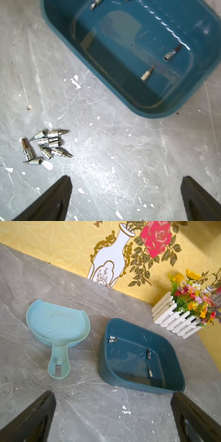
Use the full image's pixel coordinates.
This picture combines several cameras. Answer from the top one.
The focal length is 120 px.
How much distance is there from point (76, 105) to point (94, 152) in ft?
0.290

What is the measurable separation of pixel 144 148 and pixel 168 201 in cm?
9.7

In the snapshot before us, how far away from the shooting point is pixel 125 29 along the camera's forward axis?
0.766 ft

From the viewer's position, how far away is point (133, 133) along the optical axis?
0.228m

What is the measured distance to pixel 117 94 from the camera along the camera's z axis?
16.6cm

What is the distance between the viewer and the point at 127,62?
23.1 cm

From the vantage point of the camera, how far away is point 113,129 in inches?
9.19

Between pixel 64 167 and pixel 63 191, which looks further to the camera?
pixel 64 167

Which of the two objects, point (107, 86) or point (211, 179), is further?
point (211, 179)

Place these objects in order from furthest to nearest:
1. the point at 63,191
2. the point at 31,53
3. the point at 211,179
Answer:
the point at 31,53 > the point at 211,179 > the point at 63,191

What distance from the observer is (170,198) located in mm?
214

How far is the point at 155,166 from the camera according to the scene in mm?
220

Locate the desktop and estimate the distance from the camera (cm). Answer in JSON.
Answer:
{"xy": [135, 153], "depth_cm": 22.6}

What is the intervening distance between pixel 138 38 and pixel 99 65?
0.088 m

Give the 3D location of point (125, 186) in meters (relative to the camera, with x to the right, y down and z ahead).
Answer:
(0.029, 0.129, 0.226)

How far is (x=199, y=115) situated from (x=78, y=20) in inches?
10.99

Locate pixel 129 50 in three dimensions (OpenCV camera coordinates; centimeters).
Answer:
(3.7, -10.4, 23.1)

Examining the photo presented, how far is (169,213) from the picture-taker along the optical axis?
213 mm
